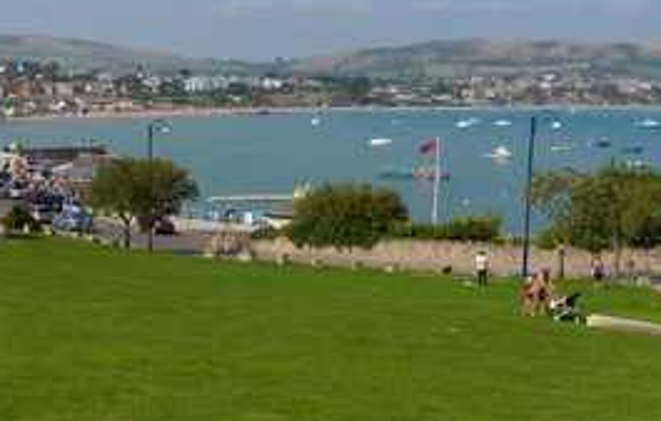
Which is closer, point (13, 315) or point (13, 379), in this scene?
point (13, 379)

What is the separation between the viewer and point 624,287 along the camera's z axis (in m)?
37.5

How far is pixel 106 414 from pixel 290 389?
113 inches

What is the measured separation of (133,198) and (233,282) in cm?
2527

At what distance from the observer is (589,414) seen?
13.8 meters

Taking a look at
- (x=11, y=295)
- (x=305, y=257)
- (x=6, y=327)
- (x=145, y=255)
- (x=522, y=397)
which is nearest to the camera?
(x=522, y=397)

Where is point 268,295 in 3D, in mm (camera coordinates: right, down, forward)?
(-1487, 2022, 27734)

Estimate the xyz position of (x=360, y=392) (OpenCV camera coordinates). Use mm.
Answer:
(375, 2303, 14742)

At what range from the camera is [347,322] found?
22.4m

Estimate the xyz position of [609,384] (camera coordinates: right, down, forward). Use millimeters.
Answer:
(3940, 2474, 16645)

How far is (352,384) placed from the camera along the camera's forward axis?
50.2 feet

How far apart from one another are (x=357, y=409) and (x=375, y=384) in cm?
203

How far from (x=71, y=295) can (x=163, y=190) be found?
30351mm

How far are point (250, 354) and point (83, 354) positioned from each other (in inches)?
99.9

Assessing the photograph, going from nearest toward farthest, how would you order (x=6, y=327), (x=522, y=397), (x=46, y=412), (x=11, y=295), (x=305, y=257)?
(x=46, y=412) < (x=522, y=397) < (x=6, y=327) < (x=11, y=295) < (x=305, y=257)

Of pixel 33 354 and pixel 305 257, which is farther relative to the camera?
pixel 305 257

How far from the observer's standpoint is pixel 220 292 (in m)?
27.8

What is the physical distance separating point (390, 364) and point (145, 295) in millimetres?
10218

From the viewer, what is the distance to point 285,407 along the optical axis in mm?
13205

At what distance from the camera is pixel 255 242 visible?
6405 cm

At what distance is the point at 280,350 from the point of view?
18366 mm

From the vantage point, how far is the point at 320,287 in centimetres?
3113

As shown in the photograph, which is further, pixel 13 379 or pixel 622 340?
pixel 622 340
